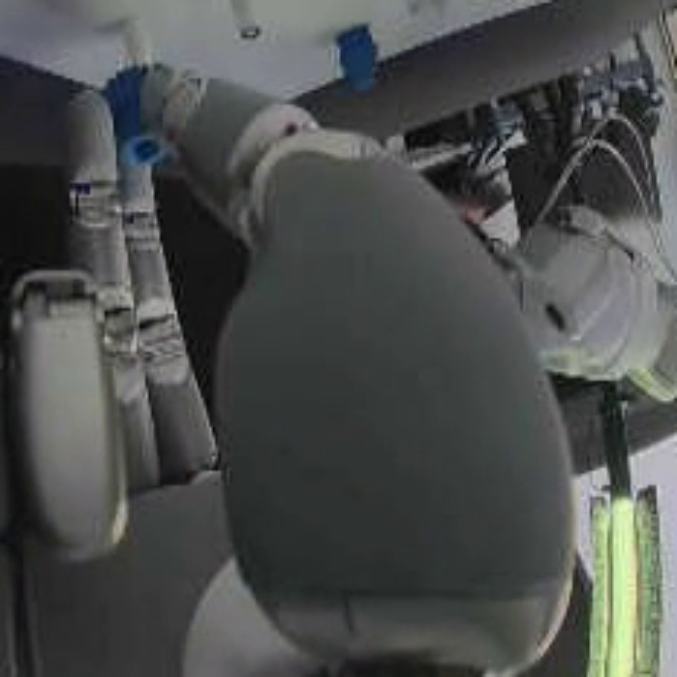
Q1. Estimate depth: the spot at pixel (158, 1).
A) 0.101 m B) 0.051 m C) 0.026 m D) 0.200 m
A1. A)

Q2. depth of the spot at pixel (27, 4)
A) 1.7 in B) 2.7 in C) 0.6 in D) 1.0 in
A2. B)

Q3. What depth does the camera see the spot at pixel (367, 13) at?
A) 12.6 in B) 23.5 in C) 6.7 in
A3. C)

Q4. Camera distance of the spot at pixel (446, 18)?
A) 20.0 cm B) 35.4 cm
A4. A)

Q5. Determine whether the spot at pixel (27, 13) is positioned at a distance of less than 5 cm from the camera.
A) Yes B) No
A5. B)

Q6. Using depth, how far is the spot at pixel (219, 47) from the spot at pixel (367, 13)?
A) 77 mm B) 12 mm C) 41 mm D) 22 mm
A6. A)

